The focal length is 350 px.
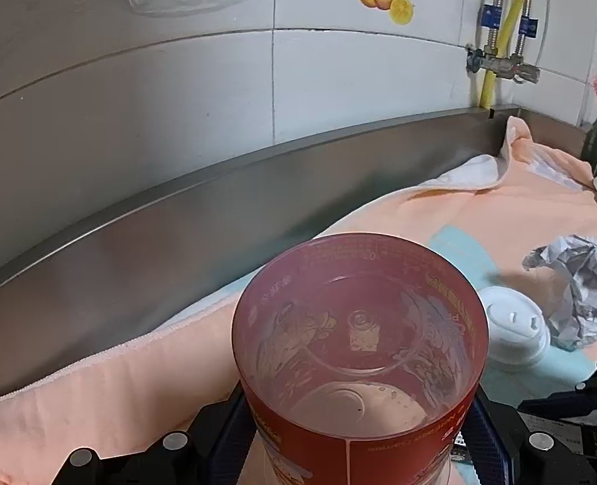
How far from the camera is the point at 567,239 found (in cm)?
22.9

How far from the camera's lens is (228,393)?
0.726ft

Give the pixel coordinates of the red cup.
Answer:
(358, 345)

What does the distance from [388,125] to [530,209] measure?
265 mm

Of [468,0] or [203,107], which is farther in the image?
[468,0]

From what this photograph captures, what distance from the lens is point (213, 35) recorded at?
0.223 metres

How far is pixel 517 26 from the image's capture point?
18.12 inches

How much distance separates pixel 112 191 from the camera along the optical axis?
0.739 ft

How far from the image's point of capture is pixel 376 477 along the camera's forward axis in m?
0.066

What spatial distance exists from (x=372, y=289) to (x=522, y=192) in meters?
0.541

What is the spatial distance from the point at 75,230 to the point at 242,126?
0.154m

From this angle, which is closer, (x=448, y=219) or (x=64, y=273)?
(x=64, y=273)

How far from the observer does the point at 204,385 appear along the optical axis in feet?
0.722

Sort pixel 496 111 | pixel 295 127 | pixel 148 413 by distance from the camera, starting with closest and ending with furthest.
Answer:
pixel 148 413, pixel 295 127, pixel 496 111

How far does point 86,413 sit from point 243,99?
0.260m

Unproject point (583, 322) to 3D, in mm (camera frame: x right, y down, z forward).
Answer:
(231, 61, 208)

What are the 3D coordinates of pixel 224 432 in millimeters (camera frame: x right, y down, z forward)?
(-20, 46, 76)

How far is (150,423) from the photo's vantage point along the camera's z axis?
0.193m
